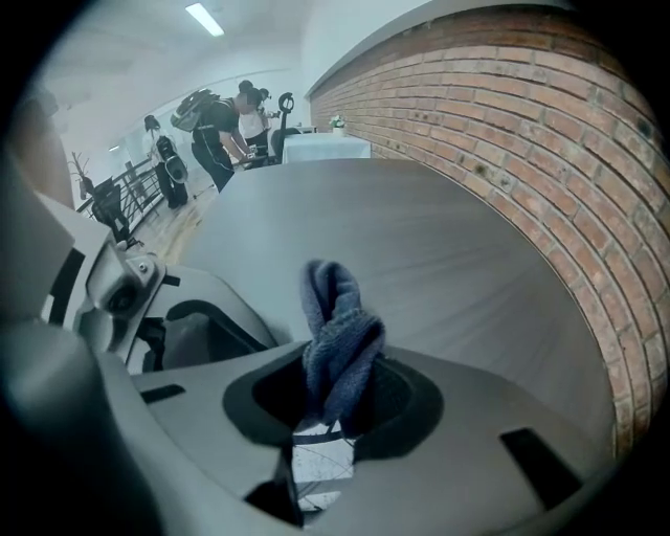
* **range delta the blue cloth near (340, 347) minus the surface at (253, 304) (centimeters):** -9.7
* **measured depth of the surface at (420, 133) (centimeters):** 53.7
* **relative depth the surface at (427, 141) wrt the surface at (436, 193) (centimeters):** 14.0
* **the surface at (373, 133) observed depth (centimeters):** 87.2
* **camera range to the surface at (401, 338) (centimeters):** 14.6
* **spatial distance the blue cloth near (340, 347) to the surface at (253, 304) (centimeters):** 13.8
